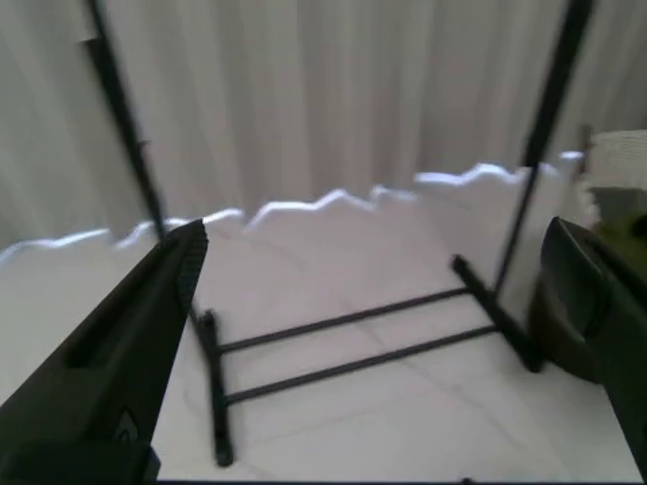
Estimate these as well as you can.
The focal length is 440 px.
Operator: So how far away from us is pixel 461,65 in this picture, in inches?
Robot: Close to 54.9 inches.
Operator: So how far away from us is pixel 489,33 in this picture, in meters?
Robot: Estimated at 1.354 meters.
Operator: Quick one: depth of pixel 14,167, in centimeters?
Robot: 123.3 centimeters, roughly.
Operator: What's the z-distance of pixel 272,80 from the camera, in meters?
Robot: Roughly 1.279 meters.
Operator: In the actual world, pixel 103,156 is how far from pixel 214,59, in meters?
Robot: I'd say 0.427 meters.
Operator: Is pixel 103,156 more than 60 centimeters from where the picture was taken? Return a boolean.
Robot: true
